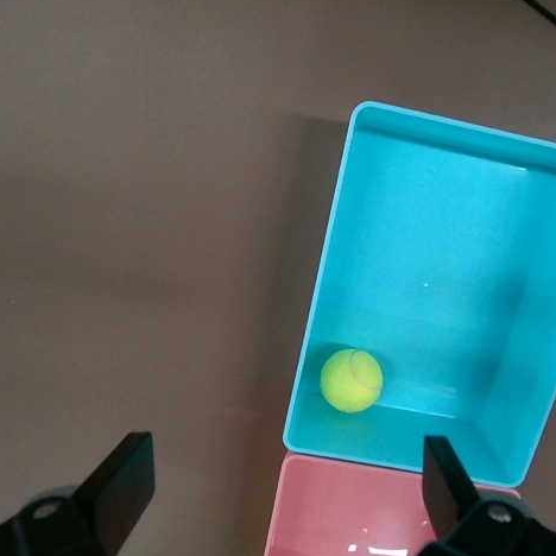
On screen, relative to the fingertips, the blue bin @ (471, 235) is higher.
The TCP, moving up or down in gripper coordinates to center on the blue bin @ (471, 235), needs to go 6.7 centimeters up.
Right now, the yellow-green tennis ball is 30.7 centimeters from the gripper tips.
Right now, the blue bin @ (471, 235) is 37.9 centimeters from the gripper tips.
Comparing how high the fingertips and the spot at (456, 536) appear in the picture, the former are higher.
